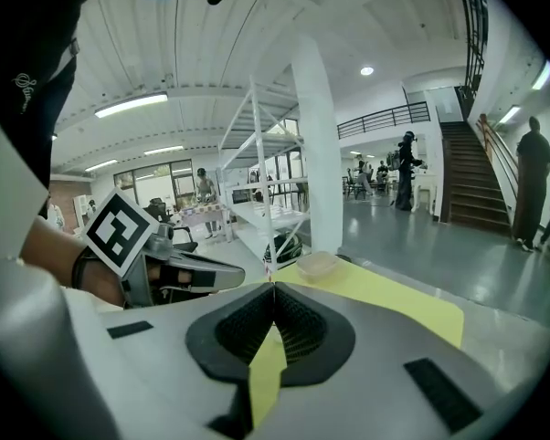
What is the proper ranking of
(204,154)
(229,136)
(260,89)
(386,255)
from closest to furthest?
(260,89) < (386,255) < (229,136) < (204,154)

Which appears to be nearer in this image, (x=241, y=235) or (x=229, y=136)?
(x=229, y=136)

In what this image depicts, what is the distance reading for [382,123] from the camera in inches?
166.07

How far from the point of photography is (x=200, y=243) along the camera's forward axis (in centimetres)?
277.7

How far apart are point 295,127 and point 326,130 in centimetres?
681.9

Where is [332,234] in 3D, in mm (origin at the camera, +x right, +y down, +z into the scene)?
(567, 143, 1313)

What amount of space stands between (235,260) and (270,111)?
209.4 centimetres

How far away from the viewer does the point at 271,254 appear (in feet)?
4.28

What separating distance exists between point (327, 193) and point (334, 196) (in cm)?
9.6

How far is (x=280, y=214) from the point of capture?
5.689 ft

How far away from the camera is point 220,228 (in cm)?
340.2

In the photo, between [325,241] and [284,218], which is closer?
[325,241]

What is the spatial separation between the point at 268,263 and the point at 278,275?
960 millimetres

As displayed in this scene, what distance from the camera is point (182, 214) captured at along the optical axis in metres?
2.12

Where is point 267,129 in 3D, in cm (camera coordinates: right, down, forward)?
(-12.2, -142.8, 192.4)

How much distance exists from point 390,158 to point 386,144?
4010 mm

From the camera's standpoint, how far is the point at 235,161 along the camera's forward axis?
2009 millimetres

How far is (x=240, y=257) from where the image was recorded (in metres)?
2.10

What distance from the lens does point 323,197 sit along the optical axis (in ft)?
3.91

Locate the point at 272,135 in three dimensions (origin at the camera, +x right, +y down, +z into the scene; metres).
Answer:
(-0.020, -0.765, 1.127)

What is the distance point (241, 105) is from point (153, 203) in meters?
4.11

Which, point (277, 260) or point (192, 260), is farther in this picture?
point (277, 260)

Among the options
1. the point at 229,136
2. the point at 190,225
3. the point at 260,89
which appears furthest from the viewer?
the point at 190,225
